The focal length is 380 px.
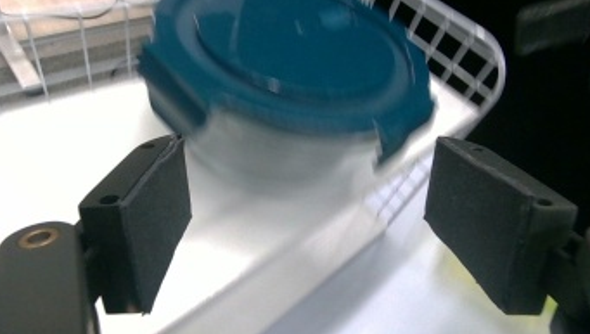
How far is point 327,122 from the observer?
161mm

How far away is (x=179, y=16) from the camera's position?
187 millimetres

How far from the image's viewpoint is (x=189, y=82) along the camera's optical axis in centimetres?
15.7

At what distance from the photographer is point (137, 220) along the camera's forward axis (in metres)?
0.076

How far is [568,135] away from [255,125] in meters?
0.541

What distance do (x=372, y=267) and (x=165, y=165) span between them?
0.383 m

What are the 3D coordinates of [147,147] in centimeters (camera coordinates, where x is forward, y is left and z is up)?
(9.6, 3.8, 0.5)

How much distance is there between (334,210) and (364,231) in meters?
0.241

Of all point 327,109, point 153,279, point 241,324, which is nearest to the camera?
point 153,279

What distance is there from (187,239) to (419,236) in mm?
370

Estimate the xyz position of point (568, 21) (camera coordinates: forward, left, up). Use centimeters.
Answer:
(22.8, -16.3, 8.7)

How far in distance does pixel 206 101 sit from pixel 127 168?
7.3 cm

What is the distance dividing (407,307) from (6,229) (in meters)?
0.376

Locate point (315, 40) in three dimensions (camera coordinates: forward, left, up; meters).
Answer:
(0.201, -0.011, 0.067)

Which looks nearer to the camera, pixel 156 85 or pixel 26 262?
pixel 26 262

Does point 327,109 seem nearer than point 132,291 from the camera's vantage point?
No

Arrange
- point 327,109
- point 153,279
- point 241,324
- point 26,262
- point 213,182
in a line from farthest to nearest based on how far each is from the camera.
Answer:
point 241,324 → point 213,182 → point 327,109 → point 153,279 → point 26,262

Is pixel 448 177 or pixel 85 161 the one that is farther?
pixel 85 161

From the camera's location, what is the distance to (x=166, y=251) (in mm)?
91

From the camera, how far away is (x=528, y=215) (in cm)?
7.5

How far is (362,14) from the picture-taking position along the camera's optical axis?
0.235m

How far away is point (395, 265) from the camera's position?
444 mm

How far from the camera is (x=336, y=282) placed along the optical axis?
1.348 feet
